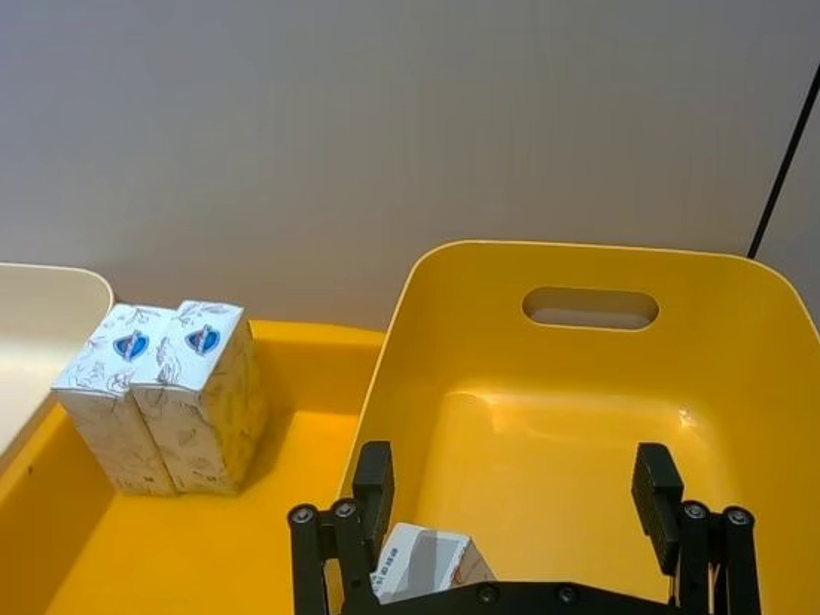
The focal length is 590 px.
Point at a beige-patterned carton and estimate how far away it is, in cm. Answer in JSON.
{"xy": [197, 389], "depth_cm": 27.5}
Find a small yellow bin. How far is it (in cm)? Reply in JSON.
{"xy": [514, 417], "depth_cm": 38.8}
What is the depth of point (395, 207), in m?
0.322
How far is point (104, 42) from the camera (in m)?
0.272
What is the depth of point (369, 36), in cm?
25.8
